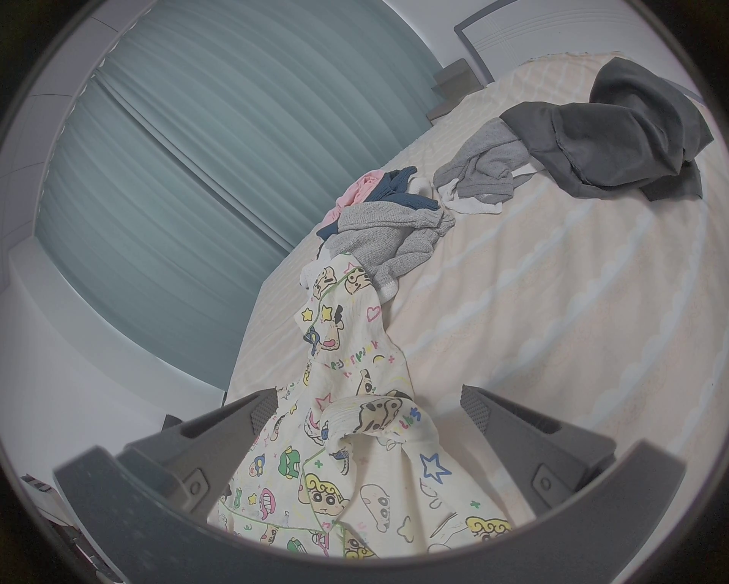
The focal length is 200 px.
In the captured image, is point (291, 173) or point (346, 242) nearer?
point (346, 242)

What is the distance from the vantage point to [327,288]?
27.8 cm

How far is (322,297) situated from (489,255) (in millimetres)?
230

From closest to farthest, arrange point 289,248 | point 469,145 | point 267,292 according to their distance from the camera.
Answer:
point 469,145 → point 267,292 → point 289,248

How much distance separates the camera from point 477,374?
0.153 metres

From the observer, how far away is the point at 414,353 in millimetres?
210

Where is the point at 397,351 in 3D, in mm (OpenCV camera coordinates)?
(38, 68, 220)

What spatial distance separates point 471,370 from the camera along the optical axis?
0.159 m

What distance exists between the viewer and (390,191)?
31.0 cm

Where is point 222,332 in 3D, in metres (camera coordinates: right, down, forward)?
(-1.165, 0.335, 1.379)

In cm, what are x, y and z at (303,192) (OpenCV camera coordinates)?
(-37.1, -60.5, 109.5)

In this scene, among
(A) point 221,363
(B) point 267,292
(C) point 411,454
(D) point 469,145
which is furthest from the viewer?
(A) point 221,363

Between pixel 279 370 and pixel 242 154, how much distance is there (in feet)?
3.908

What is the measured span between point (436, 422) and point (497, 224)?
0.832 ft

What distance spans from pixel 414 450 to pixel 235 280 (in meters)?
1.464

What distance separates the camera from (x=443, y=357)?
18.5cm

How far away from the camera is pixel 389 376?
201 millimetres

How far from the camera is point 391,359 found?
209mm

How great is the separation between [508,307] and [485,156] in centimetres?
26.4

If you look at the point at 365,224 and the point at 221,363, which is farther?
the point at 221,363

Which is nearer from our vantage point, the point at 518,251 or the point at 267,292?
the point at 518,251

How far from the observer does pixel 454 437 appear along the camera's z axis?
13.2 cm

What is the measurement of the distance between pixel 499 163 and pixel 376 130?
113.0 centimetres
